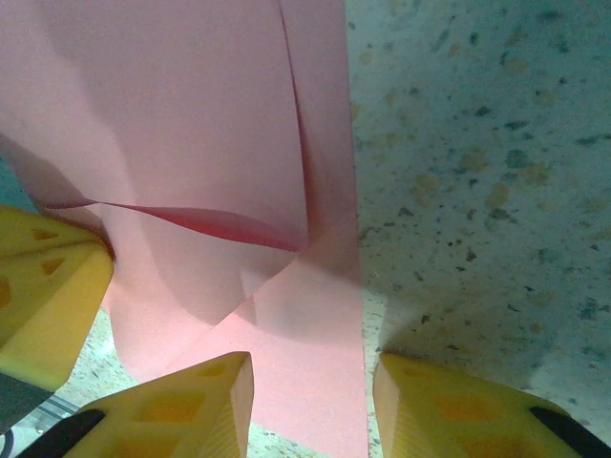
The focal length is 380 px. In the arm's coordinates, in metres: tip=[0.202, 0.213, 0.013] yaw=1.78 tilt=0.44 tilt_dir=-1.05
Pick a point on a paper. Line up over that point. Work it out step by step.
Paper: pixel (181, 129)
Spot straight below the gripper: (323, 351)
Gap right in the picture ≈ -0.030 m
Gap up in the picture ≈ 0.055 m
Picture right, in the arm's axes = (cos(yaw), sin(yaw)) = (cos(1.78), sin(1.78)) = (-0.208, 0.978)
Picture up, in the arm's axes = (-sin(yaw), cos(yaw)) = (-0.978, -0.208)
Move = gap right × picture right + gap up × picture up = -0.030 × (-0.208, 0.978) + 0.055 × (-0.978, -0.208) = (-0.048, -0.041) m
Goal = tip + move = (0.202, 0.213) + (-0.048, -0.041) = (0.154, 0.172) m
Length of the move = √((-0.048)² + (-0.041)²) = 0.063 m
Lined up before the move (within 0.02 m)? 0.063 ≥ 0.02, so no
